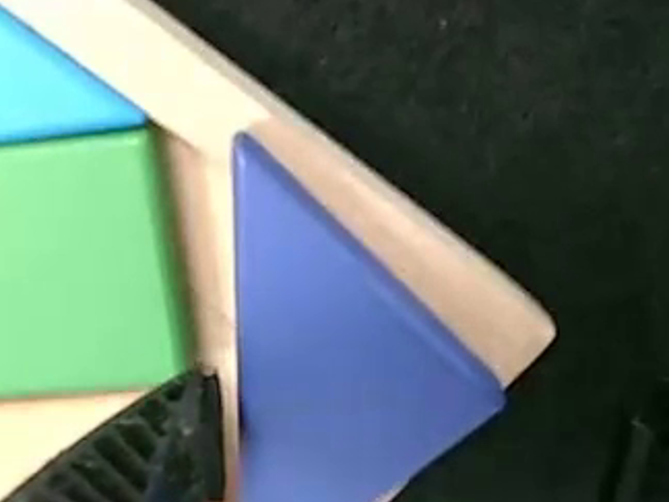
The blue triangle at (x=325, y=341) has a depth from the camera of 0.126m.
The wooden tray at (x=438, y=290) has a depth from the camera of 0.128m.
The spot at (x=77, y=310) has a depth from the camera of 0.130m.
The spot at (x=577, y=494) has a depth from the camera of 0.147m.
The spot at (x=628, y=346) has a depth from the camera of 0.138m.
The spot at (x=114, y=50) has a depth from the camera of 0.117m.
